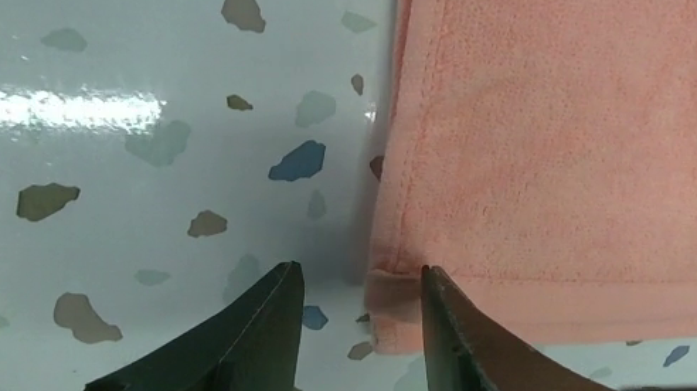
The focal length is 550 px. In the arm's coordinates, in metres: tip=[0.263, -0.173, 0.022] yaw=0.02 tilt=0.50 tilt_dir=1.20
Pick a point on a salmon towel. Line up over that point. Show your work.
Salmon towel: at (609, 159)
Spot straight below the gripper: (353, 256)
Offset right in the image ≈ 0.077 m
Offset up in the image ≈ 0.023 m
Image right, in the arm's axes = (cos(yaw), sin(yaw)) = (cos(0.02), sin(0.02)) = (1.000, 0.020)
Image up, in the arm's axes = (-sin(yaw), cos(yaw)) = (-0.020, 1.000)
Move = offset right * image right + offset up * image up = 0.077 * (1.000, 0.020) + 0.023 * (-0.020, 1.000) = (0.077, 0.025) m
New position = tip + move = (0.263, -0.173) + (0.077, 0.025) = (0.340, -0.148) m
Distance to move = sqrt(0.077^2 + 0.025^2) = 0.081 m
Lined up to begin with (within 0.02 m)? 0.081 >= 0.02, so no
